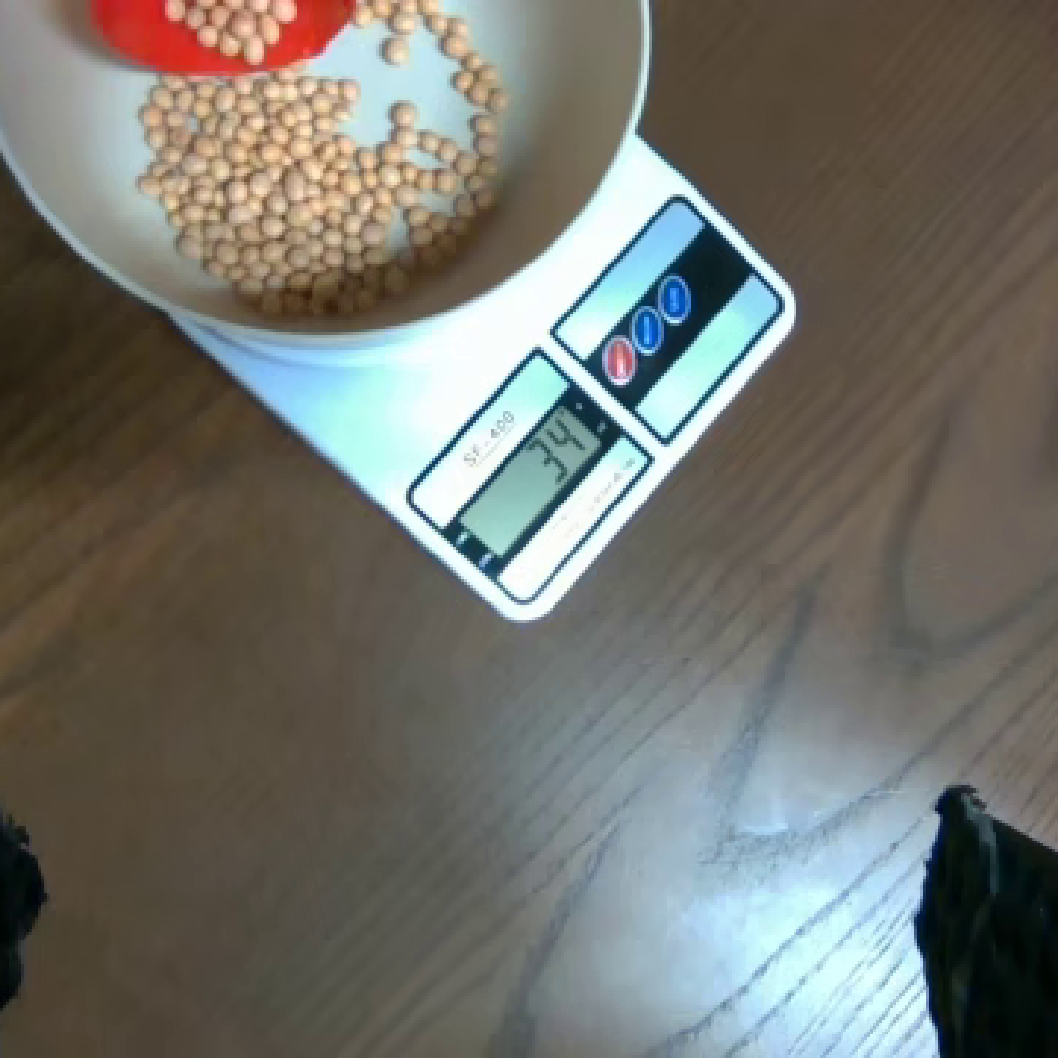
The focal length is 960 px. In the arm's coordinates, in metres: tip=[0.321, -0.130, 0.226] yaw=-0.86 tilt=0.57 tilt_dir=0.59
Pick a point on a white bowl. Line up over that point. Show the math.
White bowl: pixel (568, 45)
Where the gripper would land: (426, 702)
Error right in the picture ≈ 0.037 m
Error up in the picture ≈ 0.194 m
Picture right, in the arm's axes = (cos(yaw), sin(yaw)) = (cos(-0.86), sin(-0.86)) = (0.652, -0.758)
Picture up, in the arm's axes = (-sin(yaw), cos(yaw)) = (0.758, 0.652)
Move = error right · picture right + error up · picture up = 0.037 · (0.652, -0.758) + 0.194 · (0.758, 0.652) = (0.171, 0.098) m
Goal = tip + move = (0.321, -0.130) + (0.171, 0.098) = (0.492, -0.032) m
Distance to move = √(0.171² + 0.098²) = 0.197 m
Already lined up (within 0.02 m)? 0.197 ≥ 0.02, so no
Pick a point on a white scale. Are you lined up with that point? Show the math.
White scale: pixel (509, 439)
Where the gripper would land: (426, 702)
Error right in the picture ≈ 0.026 m
Error up in the picture ≈ 0.087 m
Picture right, in the arm's axes = (cos(yaw), sin(yaw)) = (cos(-0.86), sin(-0.86)) = (0.652, -0.758)
Picture up, in the arm's axes = (-sin(yaw), cos(yaw)) = (0.758, 0.652)
Move = error right · picture right + error up · picture up = 0.026 · (0.652, -0.758) + 0.087 · (0.758, 0.652) = (0.083, 0.037) m
Goal = tip + move = (0.321, -0.130) + (0.083, 0.037) = (0.404, -0.093) m
Distance to move = √(0.083² + 0.037²) = 0.091 m
Lined up (within 0.02 m)? 0.091 ≥ 0.02, so no
